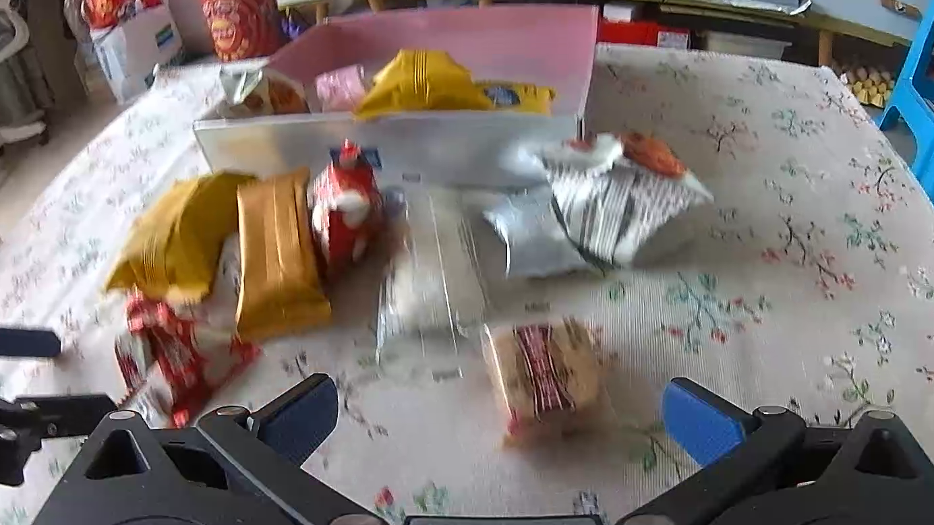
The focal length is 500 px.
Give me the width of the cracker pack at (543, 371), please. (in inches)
1.5 inches
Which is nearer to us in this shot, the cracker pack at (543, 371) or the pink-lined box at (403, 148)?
The cracker pack
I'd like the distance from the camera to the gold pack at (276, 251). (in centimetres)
20.6 centimetres
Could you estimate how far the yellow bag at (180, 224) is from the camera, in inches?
8.6 inches
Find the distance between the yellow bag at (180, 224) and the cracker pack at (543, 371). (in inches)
7.7 inches
